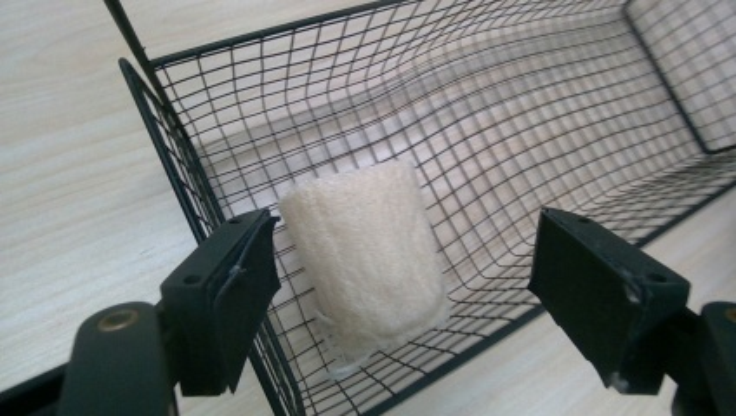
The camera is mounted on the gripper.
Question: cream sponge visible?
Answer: Yes

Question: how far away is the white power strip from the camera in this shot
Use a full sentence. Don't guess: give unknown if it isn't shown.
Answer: unknown

